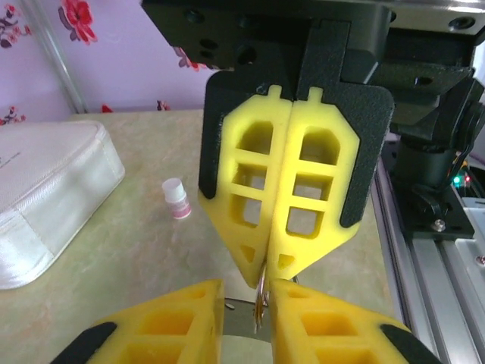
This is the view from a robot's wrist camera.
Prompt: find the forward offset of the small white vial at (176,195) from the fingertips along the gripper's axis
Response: Approx. 255 mm.

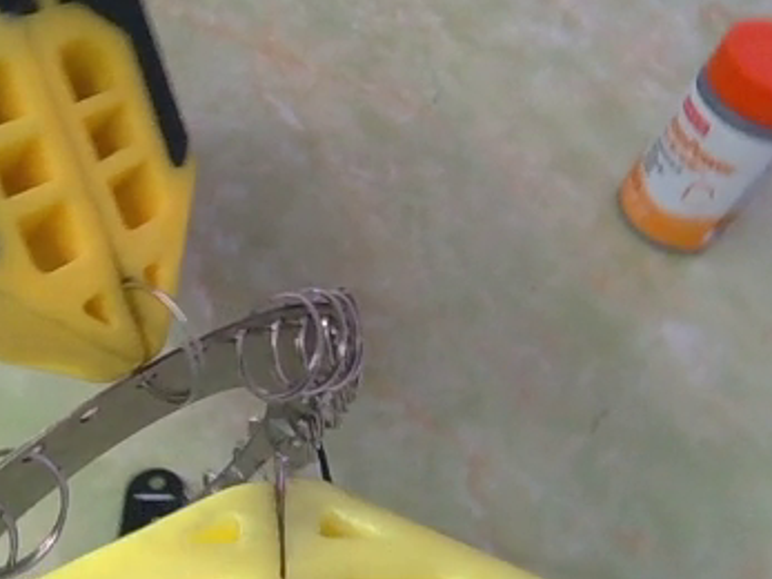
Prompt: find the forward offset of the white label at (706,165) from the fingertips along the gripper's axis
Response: Approx. 285 mm.

